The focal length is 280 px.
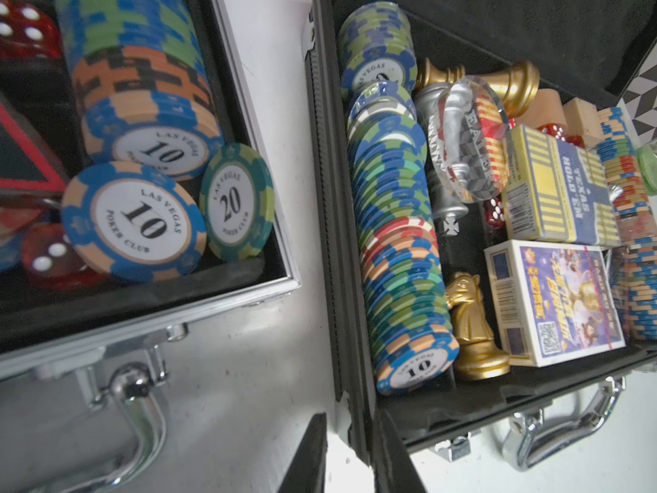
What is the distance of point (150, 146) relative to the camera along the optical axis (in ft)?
0.28

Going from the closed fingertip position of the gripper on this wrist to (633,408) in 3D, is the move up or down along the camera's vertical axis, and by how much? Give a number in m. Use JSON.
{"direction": "down", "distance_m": 0.074}

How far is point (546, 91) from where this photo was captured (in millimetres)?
192

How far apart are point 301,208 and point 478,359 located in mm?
109

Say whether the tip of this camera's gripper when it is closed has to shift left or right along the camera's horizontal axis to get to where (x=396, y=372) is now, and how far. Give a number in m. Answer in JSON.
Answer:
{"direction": "right", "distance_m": 0.027}

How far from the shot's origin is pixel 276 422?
11.2 cm

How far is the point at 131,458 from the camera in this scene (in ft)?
0.29

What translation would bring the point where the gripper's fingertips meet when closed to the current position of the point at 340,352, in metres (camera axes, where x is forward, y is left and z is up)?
(0.020, -0.007, 0.011)

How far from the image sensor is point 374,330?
0.357 ft

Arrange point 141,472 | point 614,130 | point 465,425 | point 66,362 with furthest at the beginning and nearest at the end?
1. point 614,130
2. point 465,425
3. point 141,472
4. point 66,362

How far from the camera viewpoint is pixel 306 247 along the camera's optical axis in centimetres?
13.5

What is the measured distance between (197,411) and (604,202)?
27.0cm

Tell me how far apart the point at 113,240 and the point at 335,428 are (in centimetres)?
11.0

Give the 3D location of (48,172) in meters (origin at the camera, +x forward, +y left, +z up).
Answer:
(0.075, 0.078, 0.019)

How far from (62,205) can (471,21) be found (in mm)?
216

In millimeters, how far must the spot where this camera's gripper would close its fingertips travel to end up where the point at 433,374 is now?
47

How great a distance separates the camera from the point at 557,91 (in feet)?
0.66

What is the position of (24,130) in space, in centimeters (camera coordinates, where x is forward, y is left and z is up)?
(7.4, 8.4, 3.0)

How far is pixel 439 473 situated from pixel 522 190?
0.489 feet

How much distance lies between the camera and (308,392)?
0.12 meters

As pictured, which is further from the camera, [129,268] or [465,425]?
[465,425]

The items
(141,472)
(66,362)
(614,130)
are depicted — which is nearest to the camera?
(66,362)

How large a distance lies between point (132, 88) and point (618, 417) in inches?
14.07

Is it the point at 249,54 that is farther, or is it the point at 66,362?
the point at 249,54

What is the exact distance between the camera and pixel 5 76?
0.08 meters

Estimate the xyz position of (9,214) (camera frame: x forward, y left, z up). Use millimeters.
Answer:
(72, 86, 8)

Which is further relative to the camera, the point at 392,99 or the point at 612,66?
the point at 612,66
